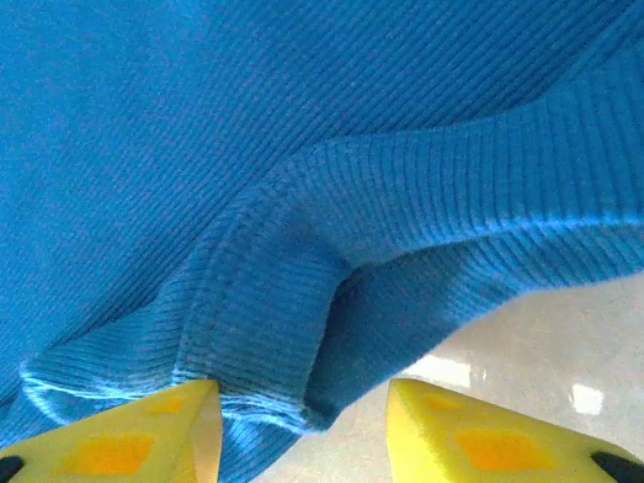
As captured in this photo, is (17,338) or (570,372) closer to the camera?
(570,372)

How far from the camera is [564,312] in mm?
96

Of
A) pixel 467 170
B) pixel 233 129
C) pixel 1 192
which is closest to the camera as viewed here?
pixel 467 170

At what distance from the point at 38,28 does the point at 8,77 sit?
18mm

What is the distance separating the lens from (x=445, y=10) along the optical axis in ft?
0.273

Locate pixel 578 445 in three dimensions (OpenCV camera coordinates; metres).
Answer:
(0.034, 0.027, 0.068)

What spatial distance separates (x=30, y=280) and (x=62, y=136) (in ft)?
0.158

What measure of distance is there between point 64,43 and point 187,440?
0.312 feet

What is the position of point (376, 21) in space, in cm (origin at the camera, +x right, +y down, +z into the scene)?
(1.0, -4.0, 8.7)

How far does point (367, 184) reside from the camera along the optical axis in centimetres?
8.8

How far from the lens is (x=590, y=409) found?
100 millimetres

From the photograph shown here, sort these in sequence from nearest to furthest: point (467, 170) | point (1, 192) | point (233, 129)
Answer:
point (467, 170), point (233, 129), point (1, 192)

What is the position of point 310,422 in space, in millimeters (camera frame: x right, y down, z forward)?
(-3, 39, 105)

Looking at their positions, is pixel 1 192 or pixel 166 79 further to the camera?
pixel 1 192

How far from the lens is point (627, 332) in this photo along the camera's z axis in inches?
3.66

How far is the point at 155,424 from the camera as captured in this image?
7.2 centimetres

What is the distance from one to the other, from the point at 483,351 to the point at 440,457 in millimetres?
44

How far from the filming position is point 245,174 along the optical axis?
4.10 inches

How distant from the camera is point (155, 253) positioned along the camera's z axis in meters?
0.118

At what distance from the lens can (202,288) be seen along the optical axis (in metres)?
0.098

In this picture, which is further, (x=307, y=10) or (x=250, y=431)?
(x=250, y=431)

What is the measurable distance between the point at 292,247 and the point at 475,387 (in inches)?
1.99

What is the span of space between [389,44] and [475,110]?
20 mm
